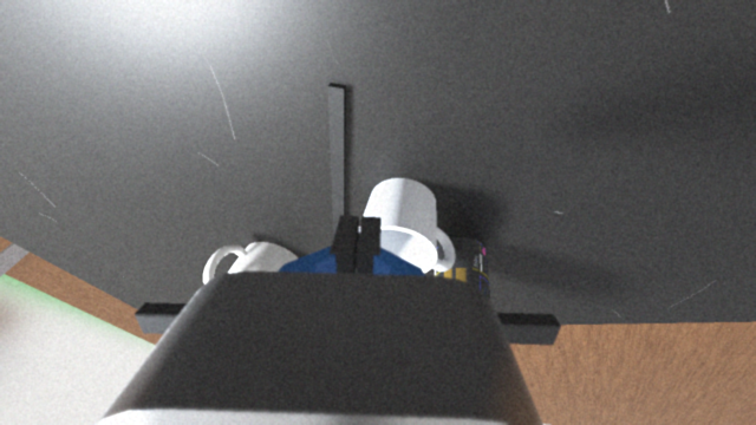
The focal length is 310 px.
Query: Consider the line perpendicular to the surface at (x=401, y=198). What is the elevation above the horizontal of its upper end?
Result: 3 deg.
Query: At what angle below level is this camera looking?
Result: 42 deg.
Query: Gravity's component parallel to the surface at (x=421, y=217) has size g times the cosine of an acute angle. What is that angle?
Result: 3 deg.
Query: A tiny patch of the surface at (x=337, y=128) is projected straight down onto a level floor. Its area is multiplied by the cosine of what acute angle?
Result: 3 deg.
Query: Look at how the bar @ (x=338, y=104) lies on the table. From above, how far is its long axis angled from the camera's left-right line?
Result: 85 deg.
